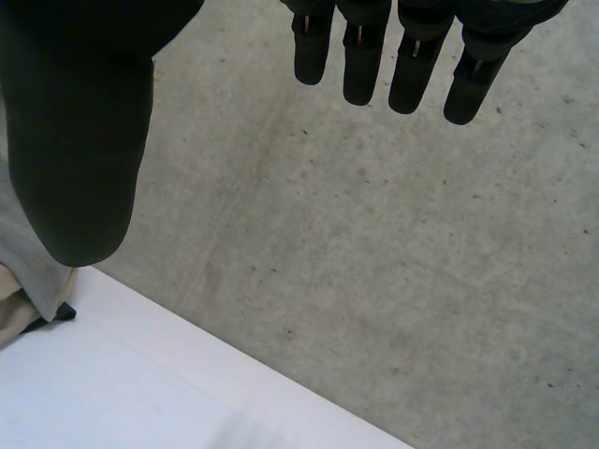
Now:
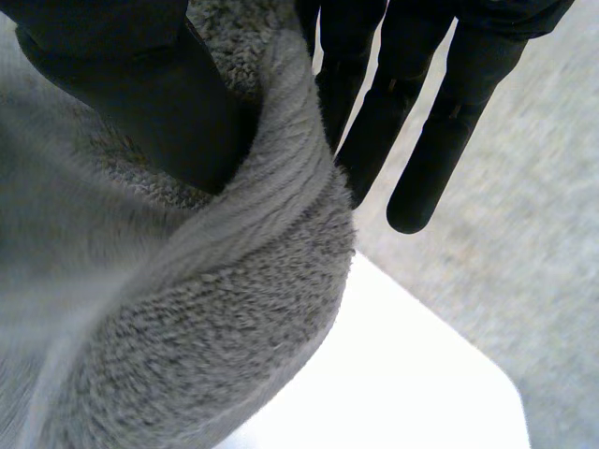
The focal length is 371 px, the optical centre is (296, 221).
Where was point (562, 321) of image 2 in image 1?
[514, 411]
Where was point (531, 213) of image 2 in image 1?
[455, 310]
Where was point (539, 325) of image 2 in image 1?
[497, 421]
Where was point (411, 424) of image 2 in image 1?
out of view
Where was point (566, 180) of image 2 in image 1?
[475, 274]
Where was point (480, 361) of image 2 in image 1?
out of view
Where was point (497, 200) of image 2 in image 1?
[423, 304]
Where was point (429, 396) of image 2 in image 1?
out of view
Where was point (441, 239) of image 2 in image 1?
[382, 353]
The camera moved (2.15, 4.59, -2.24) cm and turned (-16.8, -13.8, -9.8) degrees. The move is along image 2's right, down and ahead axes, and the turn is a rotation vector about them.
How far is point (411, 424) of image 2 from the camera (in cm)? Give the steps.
In image 1: out of view, so can't triangulate
Estimated depth ≈ 43.3 cm
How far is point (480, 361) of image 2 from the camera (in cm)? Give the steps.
In image 1: out of view, so can't triangulate
Estimated depth ≈ 66.4 cm
